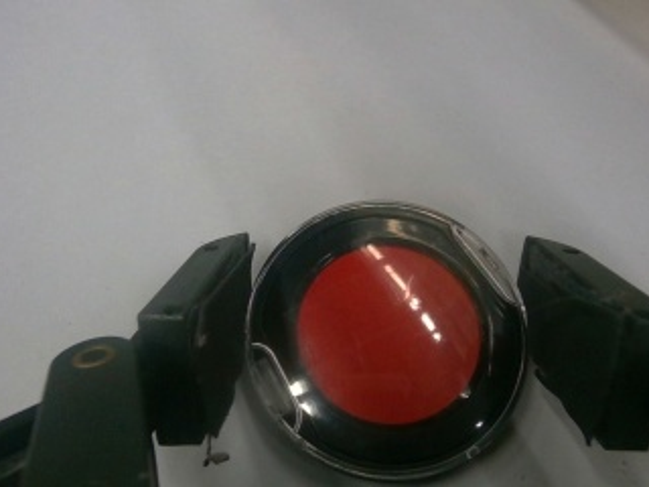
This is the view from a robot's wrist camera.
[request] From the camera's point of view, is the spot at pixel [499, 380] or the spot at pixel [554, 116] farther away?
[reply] spot at pixel [554, 116]
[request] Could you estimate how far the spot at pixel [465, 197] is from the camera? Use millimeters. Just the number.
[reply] 120
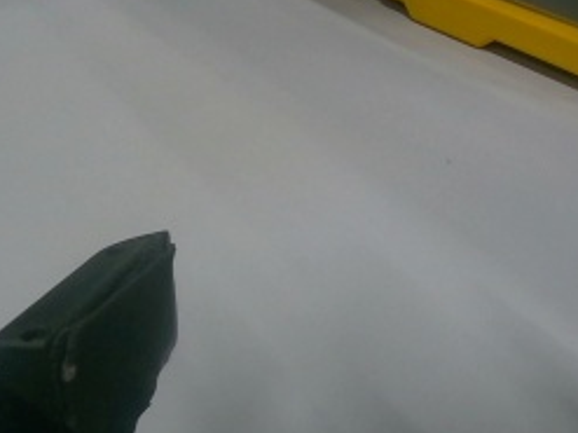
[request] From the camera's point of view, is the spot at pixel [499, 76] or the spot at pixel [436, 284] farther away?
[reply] spot at pixel [499, 76]
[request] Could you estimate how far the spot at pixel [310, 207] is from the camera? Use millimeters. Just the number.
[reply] 190
